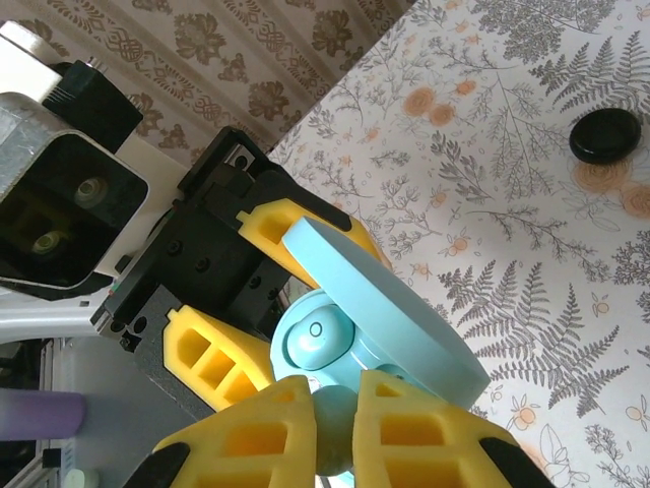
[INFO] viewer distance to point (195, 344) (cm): 13.1
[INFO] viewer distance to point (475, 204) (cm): 38.6
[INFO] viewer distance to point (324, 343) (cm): 10.9
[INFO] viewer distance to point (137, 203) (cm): 12.4
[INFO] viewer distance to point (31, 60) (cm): 10.9
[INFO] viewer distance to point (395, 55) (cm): 52.6
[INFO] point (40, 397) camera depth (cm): 61.8
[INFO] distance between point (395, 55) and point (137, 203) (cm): 49.2
